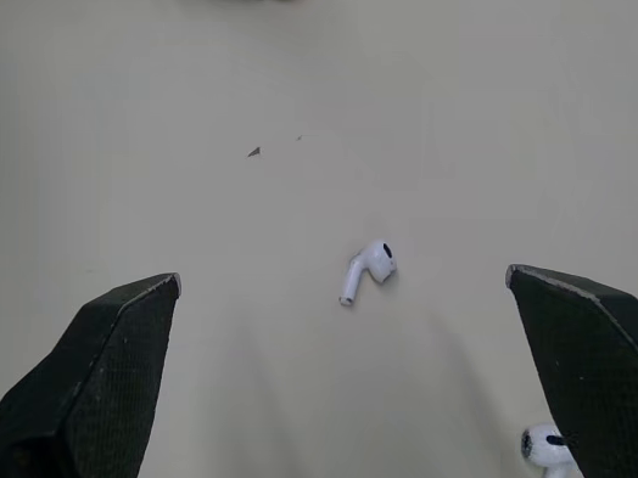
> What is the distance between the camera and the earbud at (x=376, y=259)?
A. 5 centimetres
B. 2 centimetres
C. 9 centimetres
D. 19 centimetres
D.
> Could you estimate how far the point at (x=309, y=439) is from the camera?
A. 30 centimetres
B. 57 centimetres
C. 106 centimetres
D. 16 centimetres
D.
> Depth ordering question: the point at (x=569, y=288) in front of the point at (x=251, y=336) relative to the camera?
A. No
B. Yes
B.
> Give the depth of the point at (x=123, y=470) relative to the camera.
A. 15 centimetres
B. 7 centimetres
B.
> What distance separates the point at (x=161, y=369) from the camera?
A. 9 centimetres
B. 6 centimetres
A.
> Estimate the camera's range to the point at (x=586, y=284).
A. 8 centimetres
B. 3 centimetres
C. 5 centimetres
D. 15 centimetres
A.
